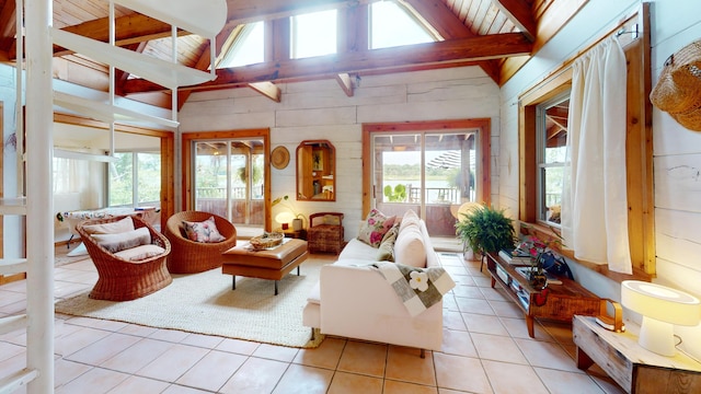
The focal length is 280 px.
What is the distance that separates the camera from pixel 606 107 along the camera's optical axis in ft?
5.79

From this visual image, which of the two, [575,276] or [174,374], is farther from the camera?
[575,276]

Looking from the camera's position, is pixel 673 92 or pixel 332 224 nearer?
pixel 673 92

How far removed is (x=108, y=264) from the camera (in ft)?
8.80

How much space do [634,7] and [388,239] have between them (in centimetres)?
251

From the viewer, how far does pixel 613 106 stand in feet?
5.67

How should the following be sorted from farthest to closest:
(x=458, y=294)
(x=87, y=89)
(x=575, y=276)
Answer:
(x=87, y=89) > (x=458, y=294) > (x=575, y=276)

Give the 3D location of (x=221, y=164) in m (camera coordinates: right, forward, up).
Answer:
(-2.64, 5.65, 0.66)

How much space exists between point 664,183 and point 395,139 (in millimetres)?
3465

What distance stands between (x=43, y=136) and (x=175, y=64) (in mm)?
642

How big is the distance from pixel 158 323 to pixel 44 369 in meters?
1.67

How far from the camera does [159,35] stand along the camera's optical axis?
288 centimetres

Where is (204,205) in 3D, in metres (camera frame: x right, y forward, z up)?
(-3.12, 5.88, -0.18)

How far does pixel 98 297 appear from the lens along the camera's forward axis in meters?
2.75

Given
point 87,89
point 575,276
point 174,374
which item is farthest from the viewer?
point 87,89

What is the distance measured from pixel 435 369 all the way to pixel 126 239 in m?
3.28

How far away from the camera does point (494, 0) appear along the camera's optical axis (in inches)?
105

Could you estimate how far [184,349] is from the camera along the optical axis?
198 centimetres

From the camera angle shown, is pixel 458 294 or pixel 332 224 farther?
pixel 332 224

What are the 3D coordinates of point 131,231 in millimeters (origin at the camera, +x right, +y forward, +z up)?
(-2494, 3145, -394)

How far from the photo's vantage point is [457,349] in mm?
2002

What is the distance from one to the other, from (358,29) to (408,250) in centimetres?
317

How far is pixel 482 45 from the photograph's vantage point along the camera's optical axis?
3.09 meters
